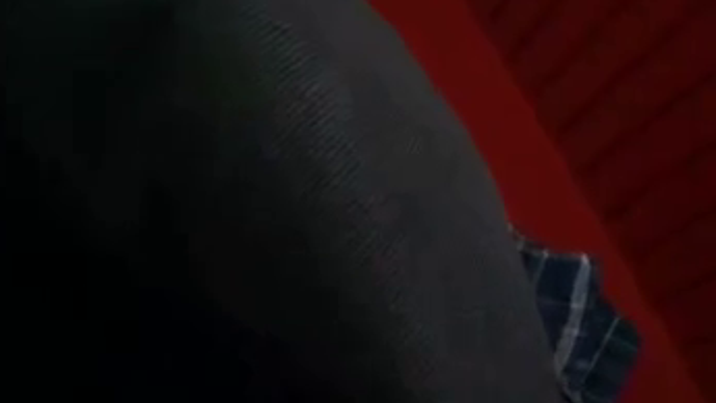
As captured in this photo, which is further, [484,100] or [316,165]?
[484,100]

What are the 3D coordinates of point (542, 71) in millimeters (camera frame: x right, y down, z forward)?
(120, -84, 452)

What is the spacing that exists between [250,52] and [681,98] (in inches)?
14.71

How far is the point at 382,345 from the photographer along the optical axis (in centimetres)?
6.3

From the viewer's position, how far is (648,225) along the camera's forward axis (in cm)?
41.6

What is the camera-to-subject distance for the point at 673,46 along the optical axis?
384mm

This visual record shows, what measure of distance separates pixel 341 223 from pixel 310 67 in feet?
0.052

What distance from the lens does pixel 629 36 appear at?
0.402 m

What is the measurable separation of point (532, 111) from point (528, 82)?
1.9 cm

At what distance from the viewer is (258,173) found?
6.6 centimetres

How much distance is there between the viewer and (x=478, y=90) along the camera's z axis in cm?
45.6

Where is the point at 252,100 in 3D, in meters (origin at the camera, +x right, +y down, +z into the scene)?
(-0.010, -0.010, 0.066)

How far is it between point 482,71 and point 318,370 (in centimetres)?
42.3

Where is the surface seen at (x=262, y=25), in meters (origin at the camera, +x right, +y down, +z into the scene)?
(-0.010, -0.017, 0.068)

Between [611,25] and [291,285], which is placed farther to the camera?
[611,25]

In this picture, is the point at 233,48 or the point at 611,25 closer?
the point at 233,48

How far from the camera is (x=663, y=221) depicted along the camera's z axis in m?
0.408

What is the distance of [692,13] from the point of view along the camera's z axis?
373 millimetres

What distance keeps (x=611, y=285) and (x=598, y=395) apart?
0.080 metres

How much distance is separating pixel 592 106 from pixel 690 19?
2.97 inches

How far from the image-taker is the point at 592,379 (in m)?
0.371
